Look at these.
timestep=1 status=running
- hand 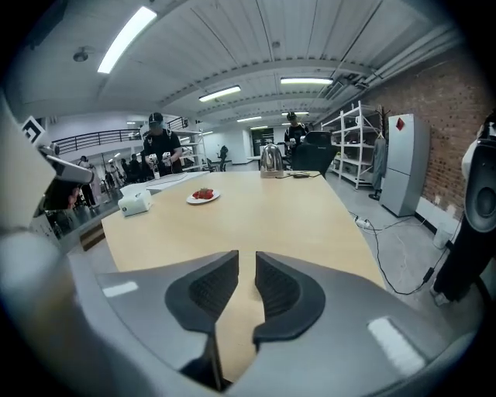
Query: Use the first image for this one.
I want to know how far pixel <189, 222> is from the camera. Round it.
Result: Approximately 0.33m
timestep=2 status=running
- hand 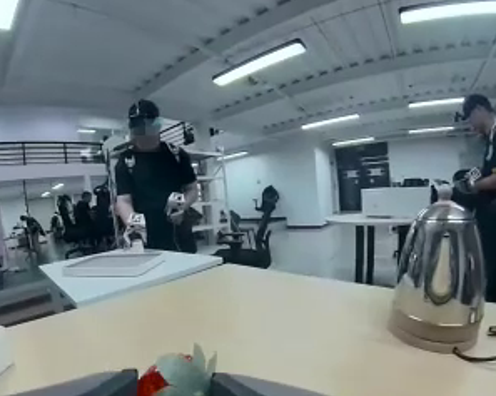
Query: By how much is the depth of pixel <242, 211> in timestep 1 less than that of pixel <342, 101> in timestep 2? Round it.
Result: 4.51m
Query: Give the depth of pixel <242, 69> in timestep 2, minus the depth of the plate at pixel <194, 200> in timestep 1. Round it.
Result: 2.41m
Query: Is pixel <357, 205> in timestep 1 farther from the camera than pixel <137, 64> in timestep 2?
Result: No
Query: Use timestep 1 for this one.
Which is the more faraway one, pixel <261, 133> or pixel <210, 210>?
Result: Pixel <261, 133>
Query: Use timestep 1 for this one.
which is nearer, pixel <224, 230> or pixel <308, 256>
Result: Pixel <308, 256>
